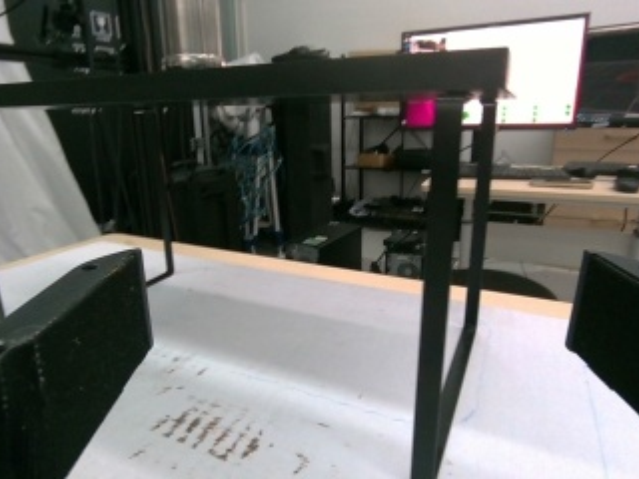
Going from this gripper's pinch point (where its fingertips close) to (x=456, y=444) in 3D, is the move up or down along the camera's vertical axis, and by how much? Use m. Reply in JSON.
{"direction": "down", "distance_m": 0.118}

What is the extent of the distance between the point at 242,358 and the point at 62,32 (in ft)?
4.066

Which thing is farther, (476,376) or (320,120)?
(320,120)

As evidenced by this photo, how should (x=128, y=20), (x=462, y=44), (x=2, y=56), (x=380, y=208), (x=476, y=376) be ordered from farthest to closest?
(x=380, y=208)
(x=462, y=44)
(x=128, y=20)
(x=2, y=56)
(x=476, y=376)

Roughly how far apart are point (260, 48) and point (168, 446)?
3.492 meters

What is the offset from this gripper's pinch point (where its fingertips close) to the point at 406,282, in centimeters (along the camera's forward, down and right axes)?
(43.6, 4.8, 10.1)

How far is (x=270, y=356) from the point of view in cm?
36.1

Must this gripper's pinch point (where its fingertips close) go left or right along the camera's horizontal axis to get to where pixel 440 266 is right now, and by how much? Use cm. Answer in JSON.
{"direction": "right", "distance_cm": 4.5}

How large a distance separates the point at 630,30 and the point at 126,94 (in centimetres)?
164.6

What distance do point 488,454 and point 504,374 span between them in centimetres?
8.9

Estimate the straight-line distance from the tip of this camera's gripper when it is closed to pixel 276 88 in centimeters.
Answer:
11.8

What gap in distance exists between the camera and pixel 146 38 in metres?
1.304

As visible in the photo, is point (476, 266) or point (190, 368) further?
point (476, 266)

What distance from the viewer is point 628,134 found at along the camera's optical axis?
78.88 inches

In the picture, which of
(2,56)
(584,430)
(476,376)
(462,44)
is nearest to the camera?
(584,430)

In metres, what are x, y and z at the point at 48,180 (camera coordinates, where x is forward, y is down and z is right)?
(1.786, -0.245, -1.125)

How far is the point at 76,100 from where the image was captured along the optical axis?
0.845 ft

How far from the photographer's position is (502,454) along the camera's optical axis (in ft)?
0.835

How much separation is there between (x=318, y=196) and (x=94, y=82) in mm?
2410

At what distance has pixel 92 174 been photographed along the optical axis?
2009 mm

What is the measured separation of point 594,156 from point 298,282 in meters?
2.149

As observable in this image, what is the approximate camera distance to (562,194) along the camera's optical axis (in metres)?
1.174

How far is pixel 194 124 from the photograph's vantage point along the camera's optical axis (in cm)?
257.3

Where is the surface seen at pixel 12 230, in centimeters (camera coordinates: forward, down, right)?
(170.8, -3.6, -122.0)

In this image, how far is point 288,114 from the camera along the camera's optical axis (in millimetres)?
2513

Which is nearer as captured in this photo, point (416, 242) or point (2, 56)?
point (2, 56)

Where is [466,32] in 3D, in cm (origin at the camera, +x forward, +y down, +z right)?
(151.5, -72.6, 51.5)
